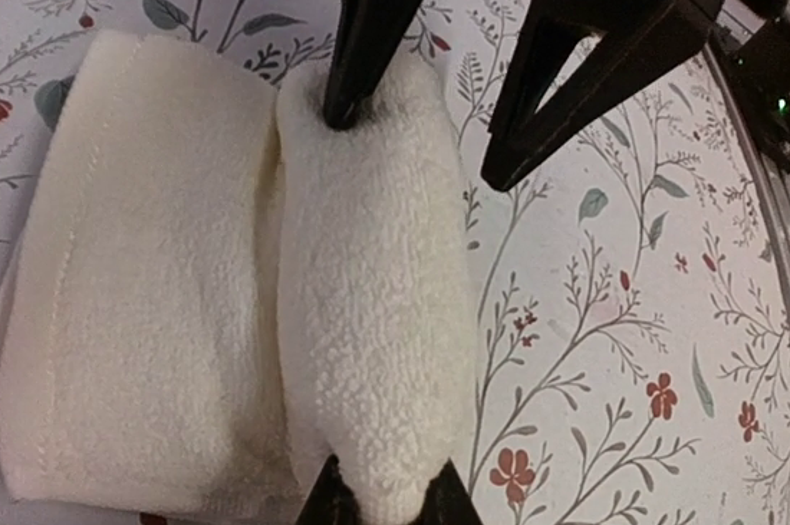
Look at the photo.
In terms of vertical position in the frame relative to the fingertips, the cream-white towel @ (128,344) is further up.
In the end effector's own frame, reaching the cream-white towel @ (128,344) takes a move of 5.8 cm to the left, 2.2 cm up and 1.3 cm forward.
